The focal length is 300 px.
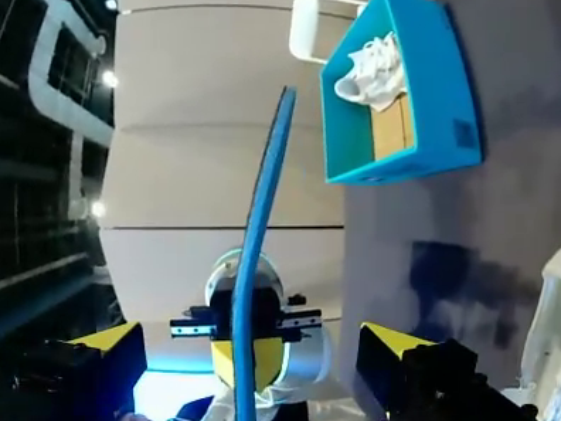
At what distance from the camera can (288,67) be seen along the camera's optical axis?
5.816 feet

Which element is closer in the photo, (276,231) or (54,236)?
(276,231)

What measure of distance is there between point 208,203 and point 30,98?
4.131m

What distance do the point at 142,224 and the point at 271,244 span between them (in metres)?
0.746

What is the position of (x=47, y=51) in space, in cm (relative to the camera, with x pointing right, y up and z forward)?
(-367.5, 265.2, 320.9)

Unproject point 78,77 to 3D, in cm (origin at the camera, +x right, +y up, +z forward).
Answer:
(-377.6, 261.5, 433.1)

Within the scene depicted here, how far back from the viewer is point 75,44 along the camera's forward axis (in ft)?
13.003

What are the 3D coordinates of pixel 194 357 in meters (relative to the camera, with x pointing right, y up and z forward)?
(-0.589, -1.042, 1.863)

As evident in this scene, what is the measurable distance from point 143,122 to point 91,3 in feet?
15.300

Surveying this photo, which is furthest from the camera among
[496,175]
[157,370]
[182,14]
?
[157,370]

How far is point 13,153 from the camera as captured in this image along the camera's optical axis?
10.242 ft

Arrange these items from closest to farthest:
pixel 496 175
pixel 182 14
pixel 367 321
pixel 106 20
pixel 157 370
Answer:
1. pixel 496 175
2. pixel 367 321
3. pixel 182 14
4. pixel 157 370
5. pixel 106 20

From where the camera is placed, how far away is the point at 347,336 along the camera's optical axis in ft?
2.939

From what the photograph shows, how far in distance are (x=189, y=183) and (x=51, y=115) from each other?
420.7cm

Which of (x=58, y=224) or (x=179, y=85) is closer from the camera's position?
(x=179, y=85)

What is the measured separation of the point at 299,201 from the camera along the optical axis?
5.754 ft

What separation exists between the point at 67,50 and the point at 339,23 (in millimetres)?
4959

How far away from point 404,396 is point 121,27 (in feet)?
7.006

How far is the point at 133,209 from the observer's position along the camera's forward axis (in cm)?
156.1

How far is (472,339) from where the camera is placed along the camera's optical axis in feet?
1.252

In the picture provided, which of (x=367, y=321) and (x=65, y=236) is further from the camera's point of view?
(x=65, y=236)

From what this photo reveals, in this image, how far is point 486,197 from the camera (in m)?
0.382

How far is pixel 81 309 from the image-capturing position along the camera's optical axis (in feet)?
16.037
